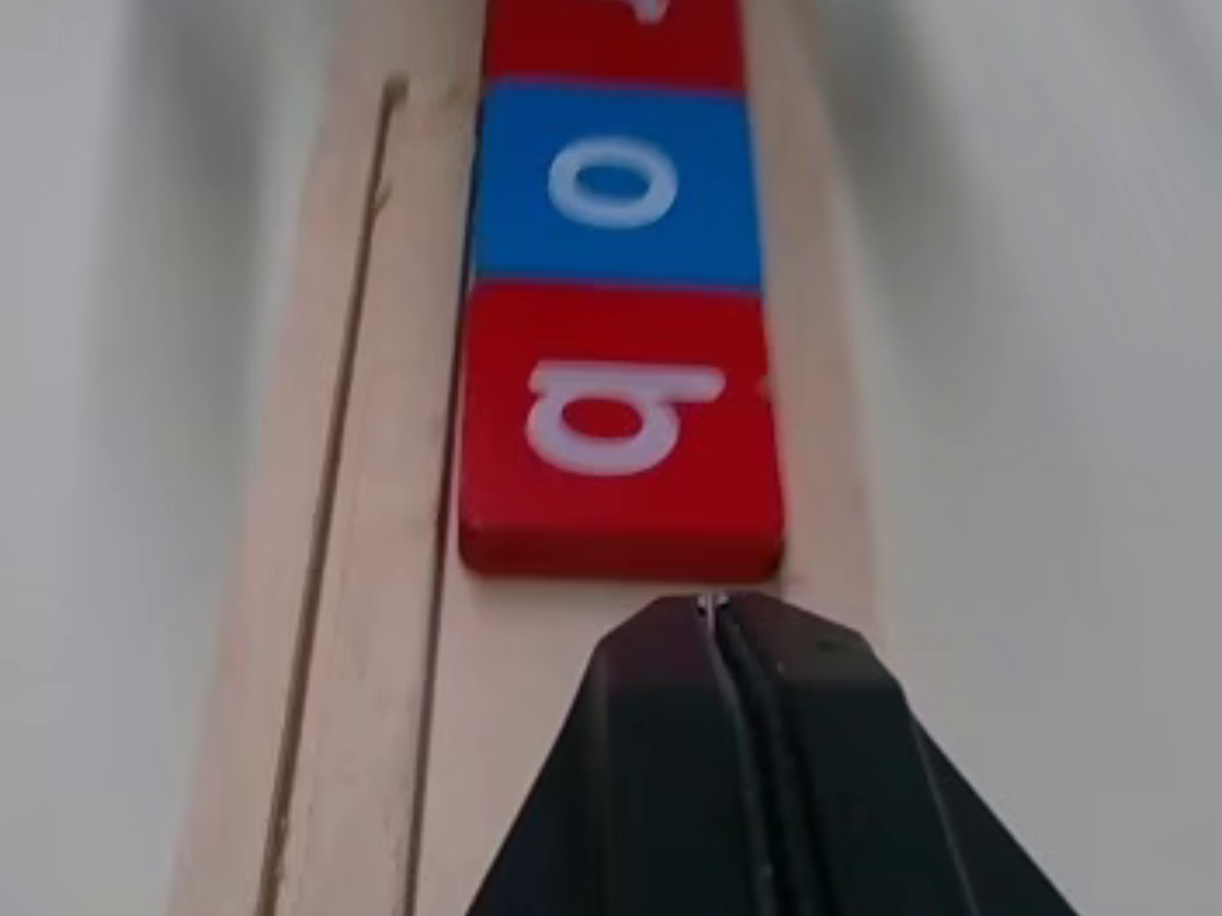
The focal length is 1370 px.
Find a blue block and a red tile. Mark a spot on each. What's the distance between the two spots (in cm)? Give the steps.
Blue block: pixel (605, 182), depth ≈ 15.0 cm
Red tile: pixel (619, 435), depth ≈ 13.2 cm
Gap across the image ≈ 2.9 cm
Depth gap = 15.0 - 13.2 = 1.8 cm
Total distance = sqrt(gap across the image^2 + depth gap^2) = sqrt(2.9^2 + 1.8^2) = 3.4 cm
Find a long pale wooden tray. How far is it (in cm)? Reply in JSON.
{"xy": [397, 685], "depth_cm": 12.8}
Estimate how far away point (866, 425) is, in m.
0.161
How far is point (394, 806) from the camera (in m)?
0.122
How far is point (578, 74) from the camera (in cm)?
15.8
